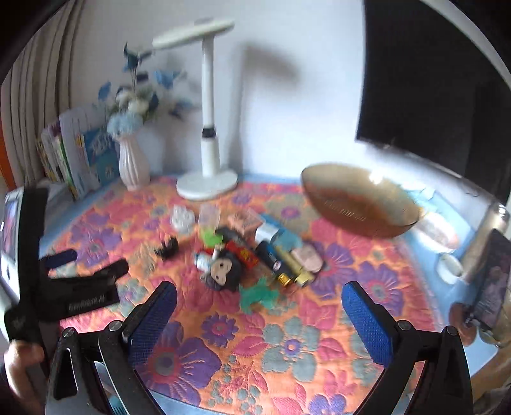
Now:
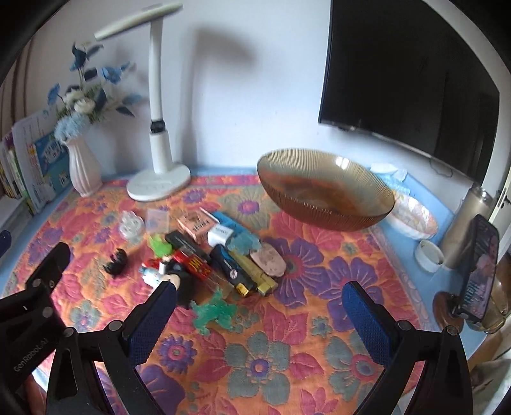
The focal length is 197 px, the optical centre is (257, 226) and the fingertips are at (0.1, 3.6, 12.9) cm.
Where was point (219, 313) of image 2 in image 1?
[262, 297]
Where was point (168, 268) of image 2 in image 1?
[221, 255]
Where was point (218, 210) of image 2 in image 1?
[264, 212]
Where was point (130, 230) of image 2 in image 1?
[181, 222]
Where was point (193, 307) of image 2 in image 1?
[240, 290]
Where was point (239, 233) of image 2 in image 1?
[283, 232]
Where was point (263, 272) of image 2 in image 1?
[302, 267]
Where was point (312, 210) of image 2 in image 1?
[346, 217]
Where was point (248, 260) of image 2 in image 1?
[290, 256]
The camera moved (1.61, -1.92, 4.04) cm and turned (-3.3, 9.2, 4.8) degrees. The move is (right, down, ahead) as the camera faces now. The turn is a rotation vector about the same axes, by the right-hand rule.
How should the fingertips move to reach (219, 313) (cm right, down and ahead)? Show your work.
Same point in image 1: (262, 297)
Lens distortion: too large to triangulate
Depth by eye ~ 18.7 cm
Right of the camera ~ -4.0 cm
Down from the camera ~ 9.0 cm
Offset = (right, down, depth) - fingertips = (-4.0, 9.0, 18.7) - (0.1, 3.6, 12.9) = (-4.1, 5.4, 5.8) cm
Between the fingers? no
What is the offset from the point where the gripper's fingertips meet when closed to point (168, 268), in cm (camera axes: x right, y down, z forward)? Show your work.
Same point in image 1: (221, 255)
Lens distortion: too large to triangulate
Depth by eye ~ 20.6 cm
Right of the camera ~ -10.2 cm
Down from the camera ~ 4.9 cm
Offset = (right, down, depth) - fingertips = (-10.2, 4.9, 20.6) - (0.1, 3.6, 12.9) = (-10.3, 1.3, 7.7) cm
Between the fingers? no
